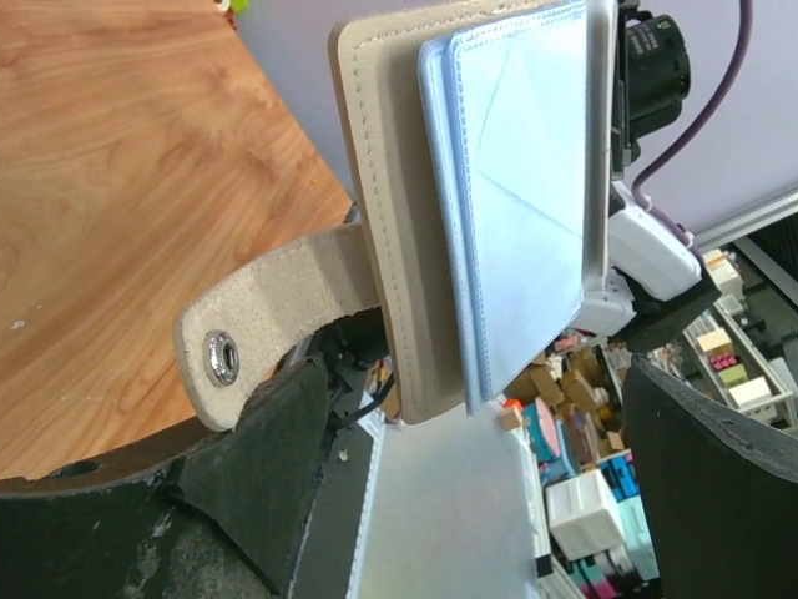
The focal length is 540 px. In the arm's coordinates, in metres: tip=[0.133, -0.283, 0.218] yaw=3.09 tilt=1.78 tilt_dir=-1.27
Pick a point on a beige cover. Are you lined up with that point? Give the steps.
Beige cover: pixel (425, 355)
Spot straight below the gripper: left of the image
Error right in the image: about -0.021 m (measured in the arm's xy plane; from this camera angle, the point appears right of the landing spot)
Error up in the image: about -0.021 m
Image right, in the arm's axes = (cos(yaw), sin(yaw)) = (cos(3.09), sin(3.09)) = (-0.999, 0.052)
Image up, in the arm's axes = (-sin(yaw), cos(yaw)) = (-0.052, -0.999)
Move = error right * image right + error up * image up = -0.021 * (-0.999, 0.052) + (-0.021) * (-0.052, -0.999) = (0.022, 0.020) m
New position = tip + move = (0.133, -0.283) + (0.022, 0.020) = (0.155, -0.263) m
Length of the move = sqrt(0.022^2 + 0.020^2) = 0.030 m
Lined up (within 0.02 m)? 0.030 >= 0.02, so no
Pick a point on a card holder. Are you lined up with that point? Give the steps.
Card holder: pixel (503, 71)
Spot straight below the gripper: left of the image
Error right in the image: about -0.064 m (measured in the arm's xy plane; from this camera angle, the point appears right of the landing spot)
Error up in the image: about -0.009 m
Image right, in the arm's axes = (cos(yaw), sin(yaw)) = (cos(3.09), sin(3.09)) = (-0.999, 0.052)
Image up, in the arm's axes = (-sin(yaw), cos(yaw)) = (-0.052, -0.999)
Move = error right * image right + error up * image up = -0.064 * (-0.999, 0.052) + (-0.009) * (-0.052, -0.999) = (0.064, 0.006) m
New position = tip + move = (0.133, -0.283) + (0.064, 0.006) = (0.197, -0.277) m
Length of the move = sqrt(0.064^2 + 0.006^2) = 0.064 m
Lined up (within 0.02 m)? 0.064 >= 0.02, so no
